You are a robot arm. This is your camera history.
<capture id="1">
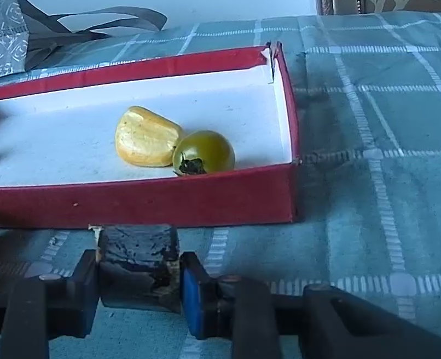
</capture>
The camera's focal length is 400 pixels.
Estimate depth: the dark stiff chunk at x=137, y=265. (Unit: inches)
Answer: 4.8 inches.
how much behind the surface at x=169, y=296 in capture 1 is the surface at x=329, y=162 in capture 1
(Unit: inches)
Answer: 4.9 inches.
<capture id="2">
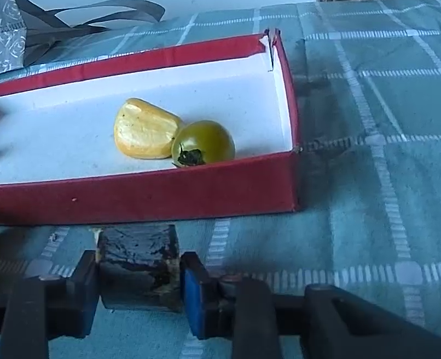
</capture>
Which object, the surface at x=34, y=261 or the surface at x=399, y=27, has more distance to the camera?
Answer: The surface at x=399, y=27.
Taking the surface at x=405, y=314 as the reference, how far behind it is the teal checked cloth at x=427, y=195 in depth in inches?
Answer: 2.1 inches.
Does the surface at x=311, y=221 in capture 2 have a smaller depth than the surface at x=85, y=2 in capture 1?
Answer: Yes.
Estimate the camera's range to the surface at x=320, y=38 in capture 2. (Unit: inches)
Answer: 16.2 inches.
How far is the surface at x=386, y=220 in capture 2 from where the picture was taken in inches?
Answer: 7.5 inches.
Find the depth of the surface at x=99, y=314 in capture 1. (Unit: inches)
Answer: 6.7 inches.
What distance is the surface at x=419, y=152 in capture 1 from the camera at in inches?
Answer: 9.7 inches.
